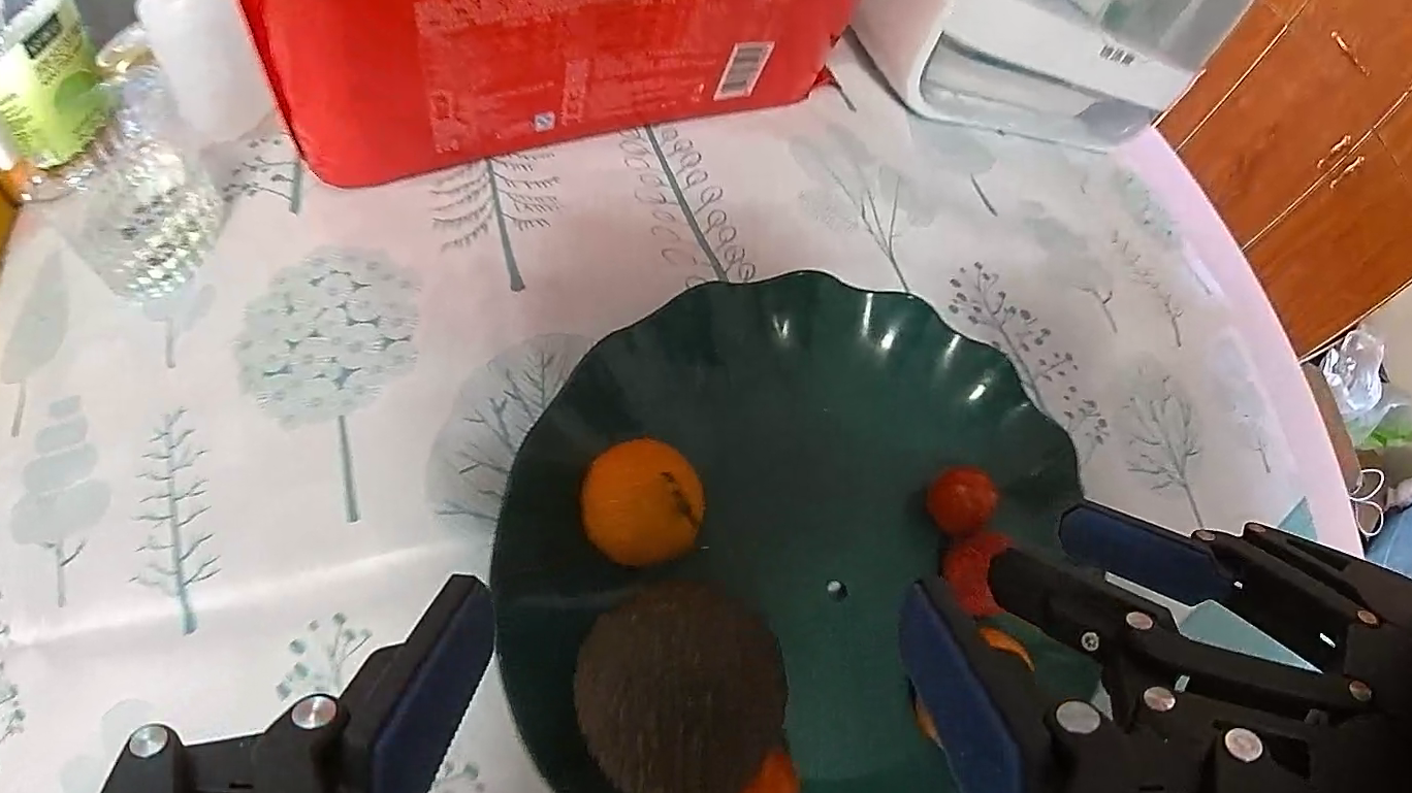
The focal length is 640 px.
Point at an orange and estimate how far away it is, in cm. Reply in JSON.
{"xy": [643, 492], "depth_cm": 18.8}
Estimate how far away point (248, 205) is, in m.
0.247
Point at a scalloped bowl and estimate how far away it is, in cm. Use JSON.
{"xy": [815, 403], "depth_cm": 24.5}
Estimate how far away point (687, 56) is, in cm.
25.7
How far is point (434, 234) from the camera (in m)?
0.257
